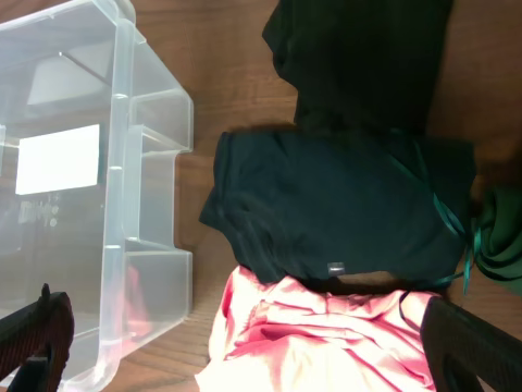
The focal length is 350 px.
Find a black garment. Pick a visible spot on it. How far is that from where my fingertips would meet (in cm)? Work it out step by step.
Where the fingertips would meet: pixel (246, 324), depth ≈ 9.5 cm
Black garment: pixel (357, 48), depth ≈ 26.2 cm
Forward = object depth − fingertip depth = 26.2 − 9.5 = 16.7 cm
Right of the fingertips ≈ 8.2 cm
Down from the fingertips ≈ -14.4 cm
Straight-line distance = √(forward² + right² + down²) = √(16.7² + 8.2² + (-14.4)²) = 23.5 cm
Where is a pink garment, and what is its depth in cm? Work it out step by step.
Position in the image: (299, 339)
Edges: (212, 329), (413, 329)
Apparent size = 413 − 212 = 201 px
Physical size ≈ 15.5 cm
Distance = focal length × physical size / apparent size = 350 × 15.5 / 201 = 27.0 cm
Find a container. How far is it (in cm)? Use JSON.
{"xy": [48, 103], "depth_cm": 40.3}
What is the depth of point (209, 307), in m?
0.329
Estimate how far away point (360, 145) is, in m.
0.277
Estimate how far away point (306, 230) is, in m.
0.276
